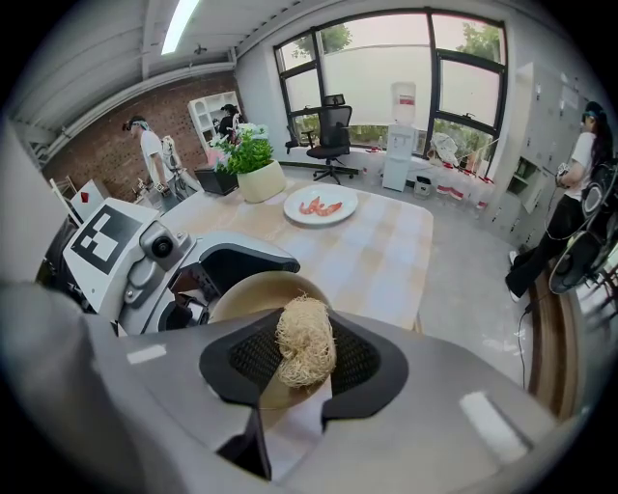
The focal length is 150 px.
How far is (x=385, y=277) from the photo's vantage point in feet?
0.57

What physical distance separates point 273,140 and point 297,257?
3.47 metres

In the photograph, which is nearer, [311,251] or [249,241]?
[249,241]

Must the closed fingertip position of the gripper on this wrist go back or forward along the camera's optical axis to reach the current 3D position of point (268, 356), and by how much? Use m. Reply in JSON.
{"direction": "back", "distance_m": 0.029}

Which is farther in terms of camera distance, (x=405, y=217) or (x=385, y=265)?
(x=405, y=217)

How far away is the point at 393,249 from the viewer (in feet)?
0.66

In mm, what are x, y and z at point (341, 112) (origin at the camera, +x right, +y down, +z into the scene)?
(460, -1779, 1601)

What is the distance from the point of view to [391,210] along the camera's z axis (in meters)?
0.26

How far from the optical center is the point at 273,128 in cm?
256.5

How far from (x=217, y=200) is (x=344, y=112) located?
2.16m

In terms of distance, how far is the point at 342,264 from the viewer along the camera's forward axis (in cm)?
19.6

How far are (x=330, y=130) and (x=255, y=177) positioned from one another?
2.16m

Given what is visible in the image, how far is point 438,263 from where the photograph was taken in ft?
3.12

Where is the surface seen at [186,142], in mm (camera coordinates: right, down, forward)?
(-2476, -2023, 2116)

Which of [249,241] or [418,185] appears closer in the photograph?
[249,241]

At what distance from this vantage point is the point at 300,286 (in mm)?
137

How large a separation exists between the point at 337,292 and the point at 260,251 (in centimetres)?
10.3

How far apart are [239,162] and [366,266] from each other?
331 millimetres

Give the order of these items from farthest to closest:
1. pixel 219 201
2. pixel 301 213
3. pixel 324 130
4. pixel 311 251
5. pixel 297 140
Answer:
pixel 297 140, pixel 324 130, pixel 219 201, pixel 301 213, pixel 311 251

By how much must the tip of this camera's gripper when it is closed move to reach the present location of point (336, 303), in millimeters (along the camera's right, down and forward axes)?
(40, 20, 54)

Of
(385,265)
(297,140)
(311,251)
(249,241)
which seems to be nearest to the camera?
(249,241)

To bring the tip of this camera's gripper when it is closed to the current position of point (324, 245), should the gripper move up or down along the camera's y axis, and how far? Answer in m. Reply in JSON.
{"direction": "up", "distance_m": 0.046}

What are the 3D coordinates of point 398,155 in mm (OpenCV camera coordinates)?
(1080, -1022, 1436)

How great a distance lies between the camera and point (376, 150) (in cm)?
171.4

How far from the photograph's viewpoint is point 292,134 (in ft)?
8.97

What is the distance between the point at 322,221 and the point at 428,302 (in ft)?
3.48

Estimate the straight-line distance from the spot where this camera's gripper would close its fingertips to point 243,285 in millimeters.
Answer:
71
